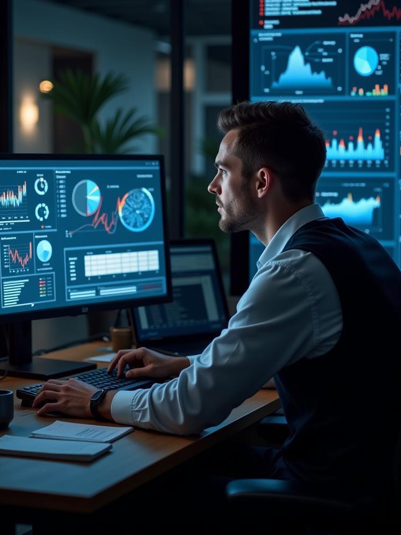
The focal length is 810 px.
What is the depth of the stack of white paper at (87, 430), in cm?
167.4
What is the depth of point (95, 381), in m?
2.02
